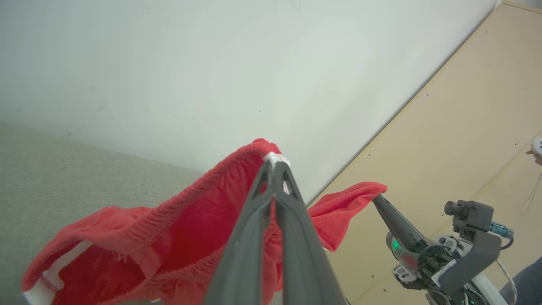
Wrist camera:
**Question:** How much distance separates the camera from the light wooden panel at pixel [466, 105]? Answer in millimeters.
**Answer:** Approximately 803 mm

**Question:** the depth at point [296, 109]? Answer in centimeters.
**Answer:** Approximately 78.1 cm

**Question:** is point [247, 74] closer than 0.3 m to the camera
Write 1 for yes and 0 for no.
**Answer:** 0

